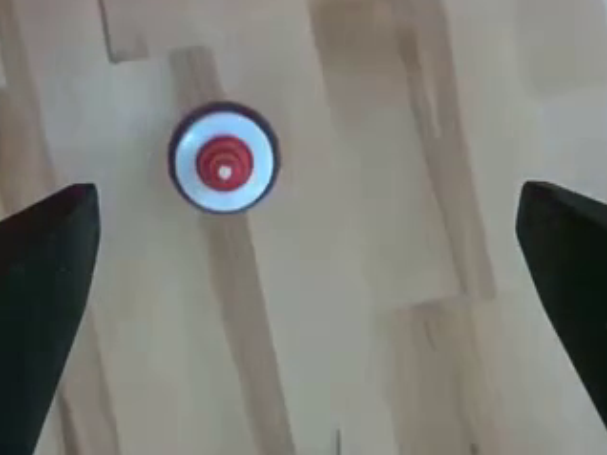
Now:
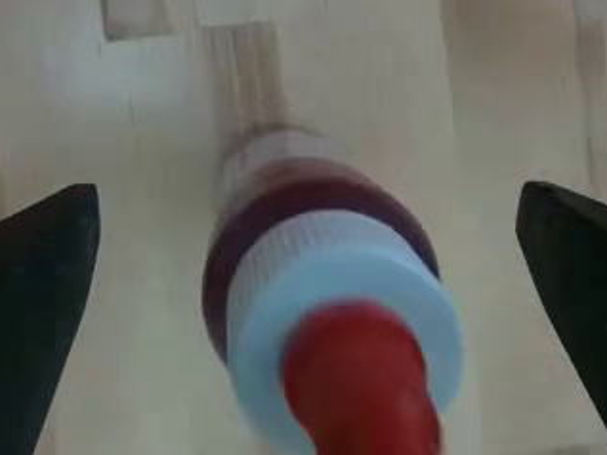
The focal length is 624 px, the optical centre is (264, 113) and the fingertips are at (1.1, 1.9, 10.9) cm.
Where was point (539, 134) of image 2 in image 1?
[382, 102]
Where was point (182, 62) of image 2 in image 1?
[157, 73]
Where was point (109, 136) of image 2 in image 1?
[116, 121]
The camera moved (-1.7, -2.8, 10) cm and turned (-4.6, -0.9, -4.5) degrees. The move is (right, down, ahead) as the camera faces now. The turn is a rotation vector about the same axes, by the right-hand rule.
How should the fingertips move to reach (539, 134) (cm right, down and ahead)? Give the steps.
In image 1: (382, 102)
Lens distortion: small
With the camera's turn undone = (382, 102) rotated by (4.6, 0.9, 4.5) degrees = (395, 61)
Parallax in x = 395 − 539 = -144 px
Pixels from centre = 395 − 264 = 131 px
Depth = (focal length × move right − pixels from centre × move ahead) / parallax = (624 × (-1.7) − 131 × 10) / (-144) = (-1060.8 − 1310) / (-144) = -2370.8 / (-144) = 16.5 cm
Right of the camera = (x − centre x) × depth / focal length = (539 − 264) × 16.5 / 624 = 7.3 cm
Down from the camera = (y − centre y) × depth / focal length = (134 − 113) × 16.5 / 624 = 0.6 cm
Offset = (right, down, depth) − fingertips = (7.3, 0.6, 16.5) − (1.1, 1.9, 10.9) = (6.2, -1.3, 5.6) cm
Between the fingers? no
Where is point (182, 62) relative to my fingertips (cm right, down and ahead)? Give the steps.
In image 1: (157, 73)
Lens distortion: small
With the camera's turn undone = (157, 73) rotated by (4.6, 0.9, 4.5) degrees = (172, 15)
Parallax in y = 15 − 62 = -47 px
Pixels from centre = 15 − 113 = -98 px
Depth = (focal length × move down − pixels from centre × move ahead) / parallax = (624 × (-2.8) − (-98) × 10) / (-47) = (-1747.2 − (-980)) / (-47) = -767.2 / (-47) = 16.3 cm
Right of the camera = (x − centre x) × depth / focal length = (182 − 264) × 16.3 / 624 = -2.1 cm
Down from the camera = (y − centre y) × depth / focal length = (62 − 113) × 16.3 / 624 = -1.3 cm
Offset = (right, down, depth) − fingertips = (-2.1, -1.3, 16.3) − (1.1, 1.9, 10.9) = (-3.2, -3.2, 5.4) cm
Between the fingers? no
